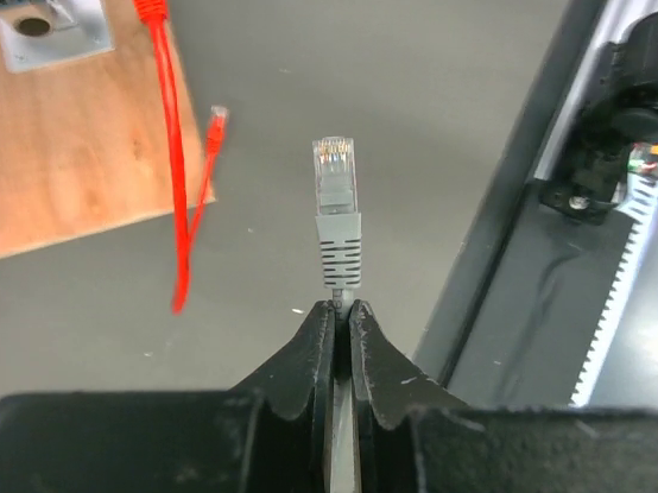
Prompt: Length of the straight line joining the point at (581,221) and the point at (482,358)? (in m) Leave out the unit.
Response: 0.172

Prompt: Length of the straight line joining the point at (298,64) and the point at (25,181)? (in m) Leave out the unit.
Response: 0.286

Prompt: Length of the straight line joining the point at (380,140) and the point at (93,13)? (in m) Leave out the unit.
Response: 0.312

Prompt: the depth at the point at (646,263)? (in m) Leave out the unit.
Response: 0.463

